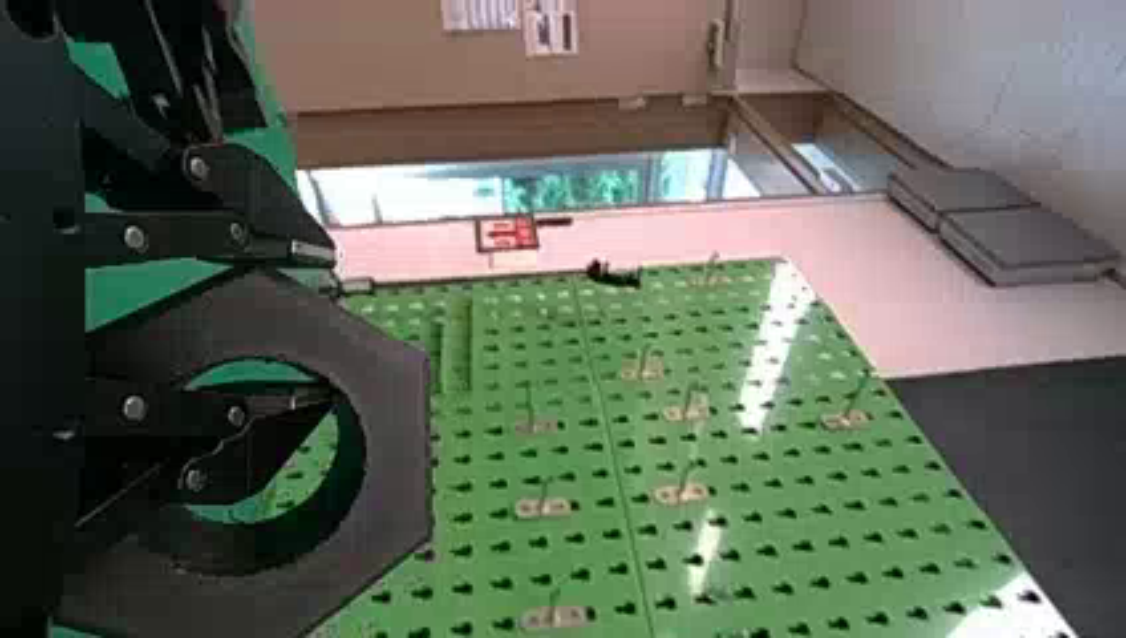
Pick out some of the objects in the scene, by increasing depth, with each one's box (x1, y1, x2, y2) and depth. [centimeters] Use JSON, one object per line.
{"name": "green perforated board", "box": [316, 261, 1073, 638], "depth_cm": 87.7}
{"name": "small black object", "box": [587, 261, 643, 290], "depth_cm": 106.7}
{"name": "gray cushion", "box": [945, 207, 1118, 268], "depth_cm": 139.0}
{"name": "gray cushion", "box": [895, 167, 1036, 213], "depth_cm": 161.4}
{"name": "red sign", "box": [475, 215, 539, 253], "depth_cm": 162.4}

